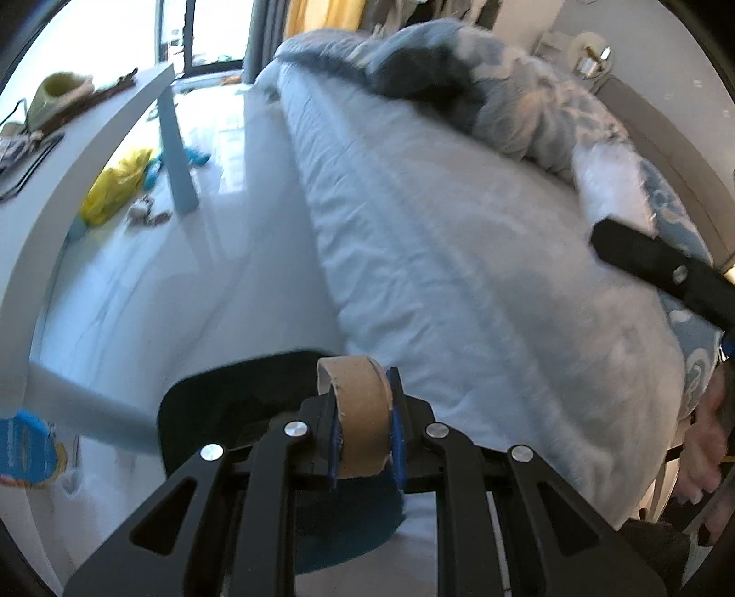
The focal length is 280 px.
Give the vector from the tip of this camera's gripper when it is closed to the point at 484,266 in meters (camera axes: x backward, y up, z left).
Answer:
(-0.051, 0.061, -0.082)

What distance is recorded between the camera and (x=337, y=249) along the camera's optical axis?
362 mm

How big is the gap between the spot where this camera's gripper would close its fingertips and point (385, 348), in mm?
132

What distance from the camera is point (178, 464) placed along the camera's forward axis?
206 millimetres

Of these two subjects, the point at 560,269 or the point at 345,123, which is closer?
the point at 560,269

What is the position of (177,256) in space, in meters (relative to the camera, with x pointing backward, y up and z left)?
(-0.610, 0.127, 0.490)

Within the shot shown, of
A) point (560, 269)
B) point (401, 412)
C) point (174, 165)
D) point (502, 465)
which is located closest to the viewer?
point (502, 465)

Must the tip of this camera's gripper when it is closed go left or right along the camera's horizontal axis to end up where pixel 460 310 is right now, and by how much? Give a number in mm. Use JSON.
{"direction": "right", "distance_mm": 66}

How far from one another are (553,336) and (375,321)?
0.165 meters

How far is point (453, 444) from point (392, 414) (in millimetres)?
25

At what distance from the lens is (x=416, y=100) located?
31.0 cm

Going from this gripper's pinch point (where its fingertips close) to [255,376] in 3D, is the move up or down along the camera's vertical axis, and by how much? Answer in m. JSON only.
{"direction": "down", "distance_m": 0.042}

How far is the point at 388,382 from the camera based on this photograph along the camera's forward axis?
0.105 meters

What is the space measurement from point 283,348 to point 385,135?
44.5 centimetres

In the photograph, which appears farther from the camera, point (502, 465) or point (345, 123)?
point (345, 123)

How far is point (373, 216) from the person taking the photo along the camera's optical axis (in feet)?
0.902

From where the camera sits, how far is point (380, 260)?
0.263 meters

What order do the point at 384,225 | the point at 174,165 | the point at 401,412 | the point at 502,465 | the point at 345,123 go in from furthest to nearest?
the point at 174,165 → the point at 345,123 → the point at 384,225 → the point at 401,412 → the point at 502,465

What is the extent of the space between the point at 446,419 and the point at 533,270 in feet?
0.410

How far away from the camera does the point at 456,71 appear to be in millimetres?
214

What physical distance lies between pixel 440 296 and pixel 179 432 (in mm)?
290

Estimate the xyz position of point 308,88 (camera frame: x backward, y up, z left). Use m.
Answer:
(-0.479, 0.477, 0.125)

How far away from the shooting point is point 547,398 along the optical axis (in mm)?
137

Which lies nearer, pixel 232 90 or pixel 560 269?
pixel 560 269

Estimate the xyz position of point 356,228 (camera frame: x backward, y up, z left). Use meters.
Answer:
(-0.301, 0.084, 0.009)

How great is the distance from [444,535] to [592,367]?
16.9 cm

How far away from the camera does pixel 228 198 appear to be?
2.436 ft
